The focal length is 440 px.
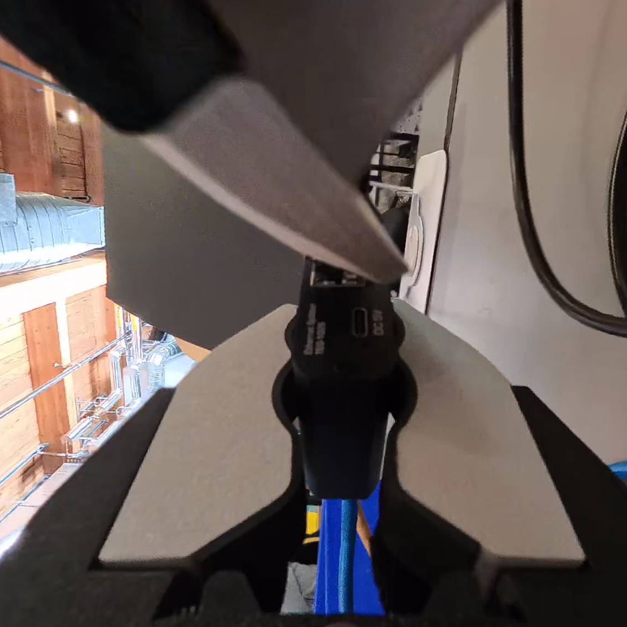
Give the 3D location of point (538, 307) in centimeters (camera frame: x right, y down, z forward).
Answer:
(12.5, -0.2, 23.3)

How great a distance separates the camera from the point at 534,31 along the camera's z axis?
274 mm

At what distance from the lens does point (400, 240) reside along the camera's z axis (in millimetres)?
1088

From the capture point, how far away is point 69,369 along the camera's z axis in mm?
4246

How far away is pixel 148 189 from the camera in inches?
24.11

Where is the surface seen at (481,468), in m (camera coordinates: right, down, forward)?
(0.029, 0.026, 0.071)

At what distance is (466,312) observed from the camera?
35.4cm

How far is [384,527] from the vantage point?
7.3 cm

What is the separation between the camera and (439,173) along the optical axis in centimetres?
47.0

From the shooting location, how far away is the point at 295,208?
0.07m

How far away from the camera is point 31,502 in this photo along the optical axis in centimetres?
374.8
